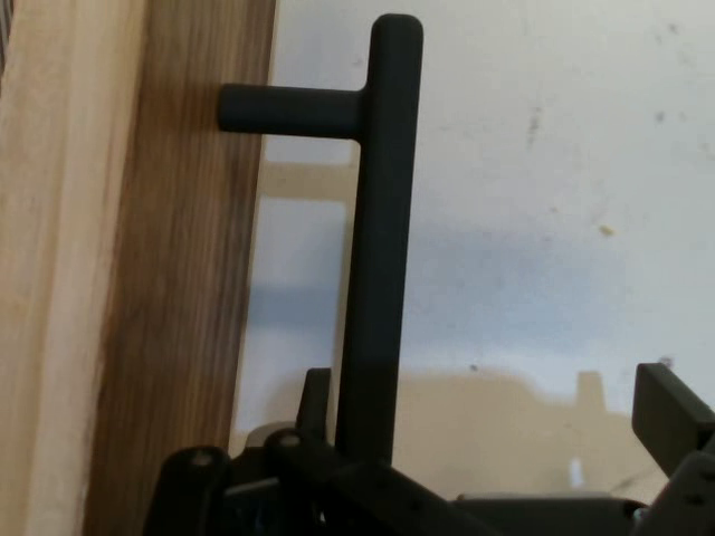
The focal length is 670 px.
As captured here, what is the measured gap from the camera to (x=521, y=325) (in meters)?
0.240

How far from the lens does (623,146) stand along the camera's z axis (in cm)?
24.8

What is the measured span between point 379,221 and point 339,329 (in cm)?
9.2

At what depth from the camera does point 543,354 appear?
0.780ft

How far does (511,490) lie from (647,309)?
0.079m

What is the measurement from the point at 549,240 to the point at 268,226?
10.3 centimetres

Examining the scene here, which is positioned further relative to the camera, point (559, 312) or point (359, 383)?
point (559, 312)

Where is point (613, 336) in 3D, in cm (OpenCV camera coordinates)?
(8.9, 2.4, 23.7)

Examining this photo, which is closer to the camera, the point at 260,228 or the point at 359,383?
the point at 359,383

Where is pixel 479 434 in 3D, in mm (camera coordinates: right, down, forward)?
(42, 58, 235)

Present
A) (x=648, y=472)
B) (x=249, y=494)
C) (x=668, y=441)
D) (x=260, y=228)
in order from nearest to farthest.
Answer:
(x=249, y=494) → (x=668, y=441) → (x=648, y=472) → (x=260, y=228)

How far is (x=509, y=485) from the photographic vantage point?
231mm

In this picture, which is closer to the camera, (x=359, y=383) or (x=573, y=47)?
(x=359, y=383)

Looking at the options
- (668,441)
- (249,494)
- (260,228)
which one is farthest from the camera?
(260,228)

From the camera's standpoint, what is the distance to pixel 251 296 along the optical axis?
0.251 meters

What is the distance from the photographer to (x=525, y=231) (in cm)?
24.6

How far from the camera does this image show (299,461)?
0.120 m

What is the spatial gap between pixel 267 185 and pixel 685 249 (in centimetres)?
15.3

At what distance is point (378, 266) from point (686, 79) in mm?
162

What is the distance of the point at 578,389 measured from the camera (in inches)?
9.24

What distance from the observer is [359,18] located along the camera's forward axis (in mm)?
266

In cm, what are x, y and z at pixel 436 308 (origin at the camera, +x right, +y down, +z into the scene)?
(2.8, 1.5, 24.4)

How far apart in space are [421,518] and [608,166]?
0.612 feet
